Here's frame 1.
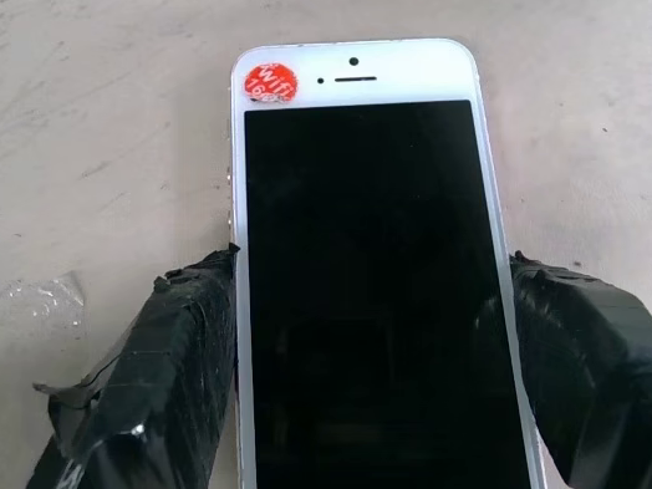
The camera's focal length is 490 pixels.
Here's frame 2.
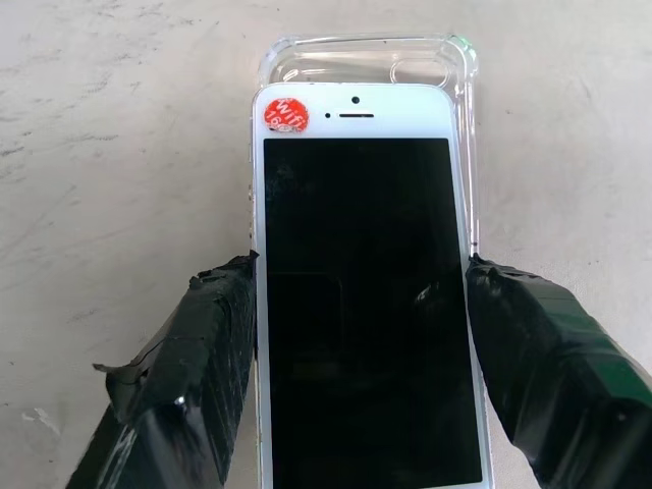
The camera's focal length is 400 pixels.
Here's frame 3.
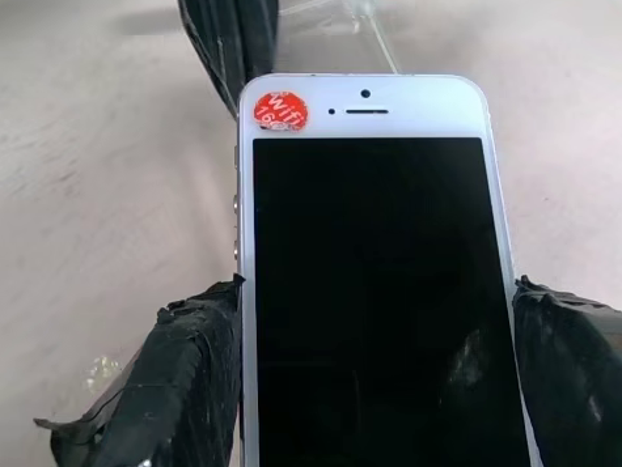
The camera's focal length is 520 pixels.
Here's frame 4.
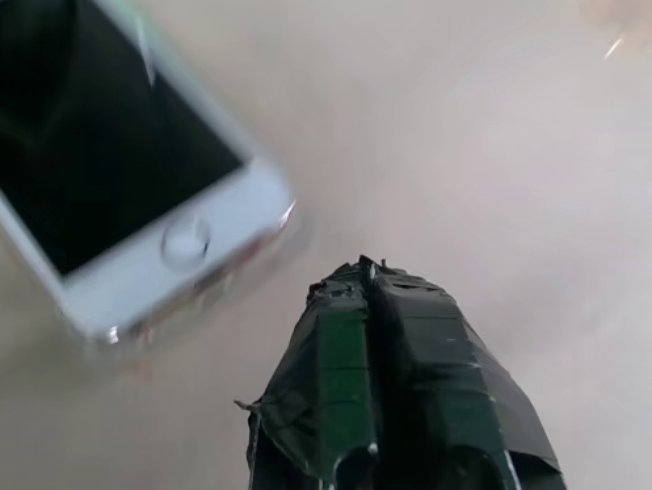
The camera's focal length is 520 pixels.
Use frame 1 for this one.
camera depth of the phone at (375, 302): 10 centimeters
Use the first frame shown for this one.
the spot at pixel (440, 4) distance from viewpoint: 13 centimeters
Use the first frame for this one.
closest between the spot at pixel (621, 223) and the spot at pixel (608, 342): the spot at pixel (608, 342)
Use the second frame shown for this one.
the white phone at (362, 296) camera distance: 10 centimeters
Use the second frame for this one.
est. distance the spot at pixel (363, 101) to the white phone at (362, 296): 5 centimeters
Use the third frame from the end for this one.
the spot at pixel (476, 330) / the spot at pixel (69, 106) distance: 13 centimeters
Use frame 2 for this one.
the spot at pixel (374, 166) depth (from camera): 11 centimeters
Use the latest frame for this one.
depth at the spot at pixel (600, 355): 13 centimeters
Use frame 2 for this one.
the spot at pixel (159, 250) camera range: 11 centimeters
